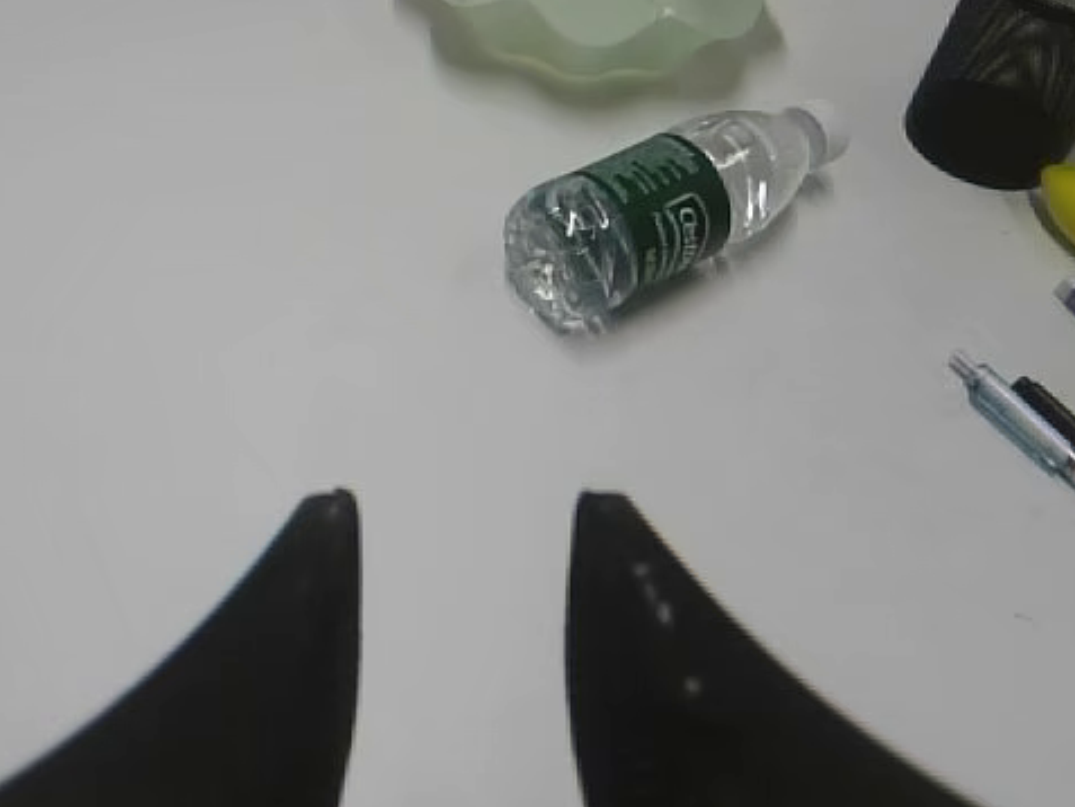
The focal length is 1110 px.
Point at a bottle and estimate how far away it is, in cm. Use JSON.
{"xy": [625, 224], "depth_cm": 43.9}
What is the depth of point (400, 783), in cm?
34.3
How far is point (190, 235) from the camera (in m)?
0.494
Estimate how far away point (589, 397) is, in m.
0.447
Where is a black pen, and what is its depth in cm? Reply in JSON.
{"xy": [1046, 404], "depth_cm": 44.9}
